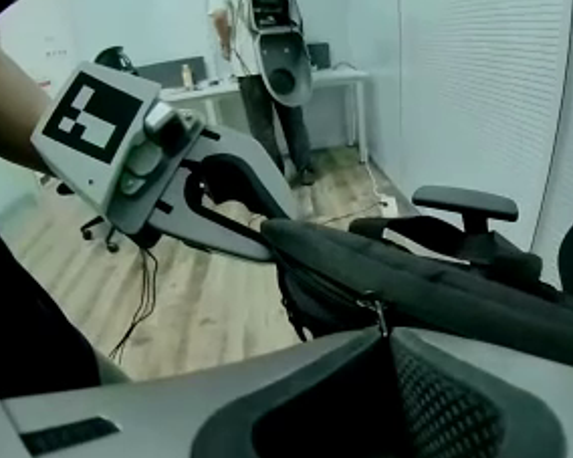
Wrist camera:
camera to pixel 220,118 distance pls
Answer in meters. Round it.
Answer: It's about 2.69 meters away.
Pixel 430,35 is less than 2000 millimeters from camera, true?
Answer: yes
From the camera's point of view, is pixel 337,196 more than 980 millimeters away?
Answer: yes
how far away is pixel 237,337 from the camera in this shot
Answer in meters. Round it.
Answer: About 1.38 meters.
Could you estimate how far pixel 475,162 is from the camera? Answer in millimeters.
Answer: 1058 millimeters or so.
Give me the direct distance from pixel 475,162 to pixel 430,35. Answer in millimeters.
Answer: I'd say 671 millimeters.
